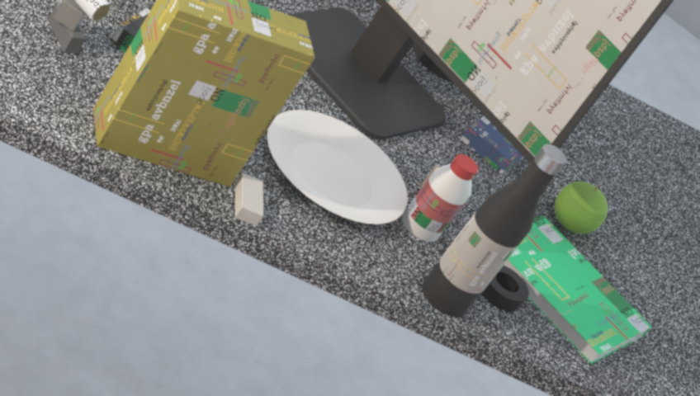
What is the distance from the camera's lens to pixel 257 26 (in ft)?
6.844

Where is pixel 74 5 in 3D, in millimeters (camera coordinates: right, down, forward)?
(-306, -214, 2213)

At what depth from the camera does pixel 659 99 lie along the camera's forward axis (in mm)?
4718

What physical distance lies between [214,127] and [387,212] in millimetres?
266

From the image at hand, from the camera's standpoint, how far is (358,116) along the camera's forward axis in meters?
2.436

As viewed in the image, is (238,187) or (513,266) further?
(513,266)

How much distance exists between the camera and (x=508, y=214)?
2.164 m

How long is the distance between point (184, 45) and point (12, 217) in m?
1.196

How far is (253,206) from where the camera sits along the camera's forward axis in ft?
7.121

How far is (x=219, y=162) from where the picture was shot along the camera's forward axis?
85.79 inches

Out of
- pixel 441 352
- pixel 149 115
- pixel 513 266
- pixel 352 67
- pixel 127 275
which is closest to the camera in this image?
pixel 149 115

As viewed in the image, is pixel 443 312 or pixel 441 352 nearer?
pixel 443 312

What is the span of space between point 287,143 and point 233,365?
0.952 metres

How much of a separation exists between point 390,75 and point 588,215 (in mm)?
308

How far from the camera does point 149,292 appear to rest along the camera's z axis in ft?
10.578

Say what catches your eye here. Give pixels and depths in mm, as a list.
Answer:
- cube [70,14]: 2214 mm

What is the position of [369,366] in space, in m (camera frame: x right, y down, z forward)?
(0.033, 0.286, 3.380)

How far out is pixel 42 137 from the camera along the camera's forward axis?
6.890 feet
